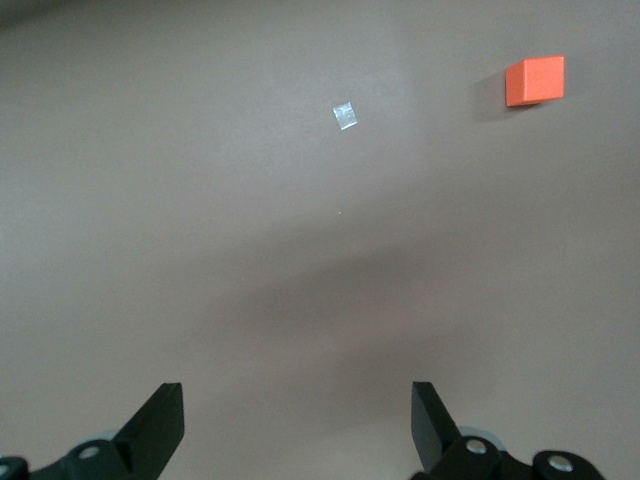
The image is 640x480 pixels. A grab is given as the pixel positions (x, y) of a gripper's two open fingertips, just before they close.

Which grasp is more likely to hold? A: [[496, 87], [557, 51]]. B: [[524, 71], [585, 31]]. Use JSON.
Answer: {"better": "A", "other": "finger_hits_object"}

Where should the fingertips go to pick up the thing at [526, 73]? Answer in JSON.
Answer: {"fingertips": [[504, 61], [552, 107]]}

